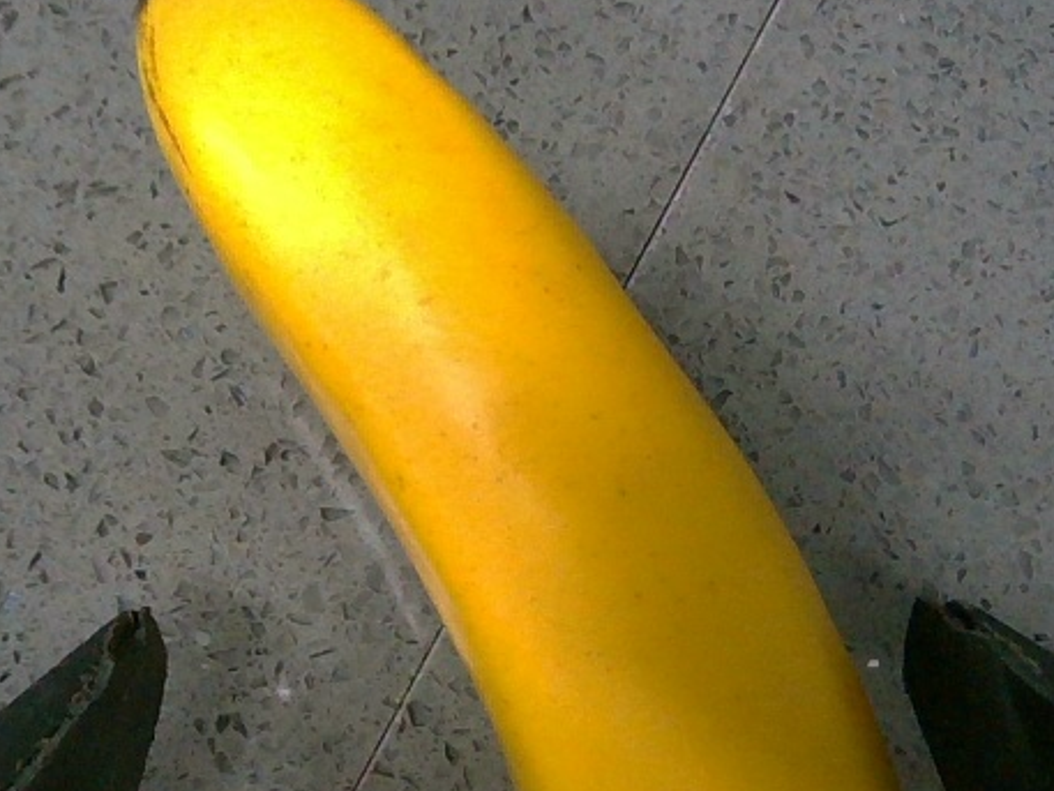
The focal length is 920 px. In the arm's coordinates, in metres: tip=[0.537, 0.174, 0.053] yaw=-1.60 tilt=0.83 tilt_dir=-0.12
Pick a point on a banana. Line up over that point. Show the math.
Banana: at (547, 506)
Where the gripper would land: (505, 627)
Error right in the image ≈ 0.000 m
Error up in the image ≈ 0.009 m
Image right, in the arm's axes = (cos(yaw), sin(yaw)) = (cos(-1.60), sin(-1.60)) = (-0.029, -1.000)
Image up, in the arm's axes = (-sin(yaw), cos(yaw)) = (1.000, -0.029)
Move = error right × image right + error up × image up = 0.000 × (-0.029, -1.000) + 0.009 × (1.000, -0.029) = (0.009, 0.000) m
Target = tip + move = (0.537, 0.174) + (0.009, 0.000) = (0.546, 0.174) m
Length of the move = √(0.009² + 0.000²) = 0.009 m
Lined up to begin with (within 0.02 m)? 0.009 < 0.02, so yes
